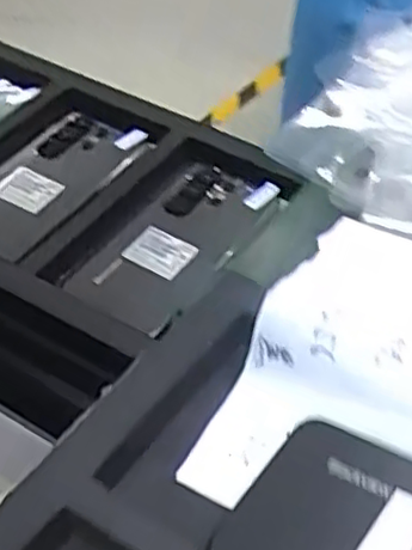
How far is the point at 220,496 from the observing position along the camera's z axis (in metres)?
0.292

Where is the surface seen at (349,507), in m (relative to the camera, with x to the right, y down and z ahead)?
(0.053, 0.086, 0.273)

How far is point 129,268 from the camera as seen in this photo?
52.4 centimetres

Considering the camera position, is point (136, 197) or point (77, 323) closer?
point (77, 323)

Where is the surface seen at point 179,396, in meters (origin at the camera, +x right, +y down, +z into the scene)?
(-0.011, 0.052, 0.321)

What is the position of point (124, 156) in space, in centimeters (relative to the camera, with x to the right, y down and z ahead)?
(-6.3, -9.2, 61.2)

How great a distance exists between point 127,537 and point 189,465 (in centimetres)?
4.9

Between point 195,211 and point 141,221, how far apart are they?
0.040 meters

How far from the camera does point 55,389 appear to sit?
20.42 inches

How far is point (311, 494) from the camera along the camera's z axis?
0.282 m

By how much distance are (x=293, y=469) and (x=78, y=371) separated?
0.239m

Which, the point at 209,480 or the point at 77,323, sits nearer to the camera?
the point at 209,480

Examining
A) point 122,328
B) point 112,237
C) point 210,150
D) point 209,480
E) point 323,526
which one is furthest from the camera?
point 210,150

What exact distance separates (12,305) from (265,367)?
0.746 ft

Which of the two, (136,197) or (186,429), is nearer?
(186,429)

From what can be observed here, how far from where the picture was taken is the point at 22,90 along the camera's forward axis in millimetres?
675

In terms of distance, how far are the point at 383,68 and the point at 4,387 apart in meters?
0.346

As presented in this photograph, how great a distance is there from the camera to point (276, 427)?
0.311 m

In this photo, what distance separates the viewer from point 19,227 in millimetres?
555

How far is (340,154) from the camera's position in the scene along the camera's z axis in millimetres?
452

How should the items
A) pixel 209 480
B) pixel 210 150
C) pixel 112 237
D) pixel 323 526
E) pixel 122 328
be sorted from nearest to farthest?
pixel 323 526 < pixel 209 480 < pixel 122 328 < pixel 112 237 < pixel 210 150

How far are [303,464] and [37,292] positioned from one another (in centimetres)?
25.4

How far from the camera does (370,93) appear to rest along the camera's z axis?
1.619 ft
